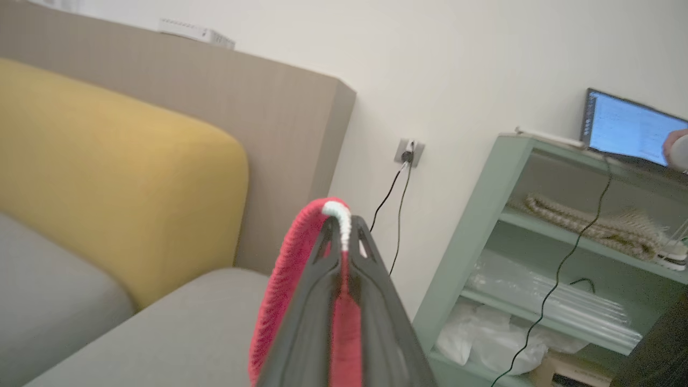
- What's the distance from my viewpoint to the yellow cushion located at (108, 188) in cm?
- 54 cm
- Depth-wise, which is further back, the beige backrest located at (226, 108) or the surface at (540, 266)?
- the surface at (540, 266)
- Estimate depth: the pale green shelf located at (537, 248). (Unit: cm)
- 94 cm
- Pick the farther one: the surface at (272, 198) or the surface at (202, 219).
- the surface at (272, 198)
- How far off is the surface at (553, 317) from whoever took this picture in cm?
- 80 cm
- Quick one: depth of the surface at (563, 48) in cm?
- 77 cm
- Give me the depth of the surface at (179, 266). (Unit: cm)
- 66 cm
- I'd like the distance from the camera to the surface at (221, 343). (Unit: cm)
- 46 cm
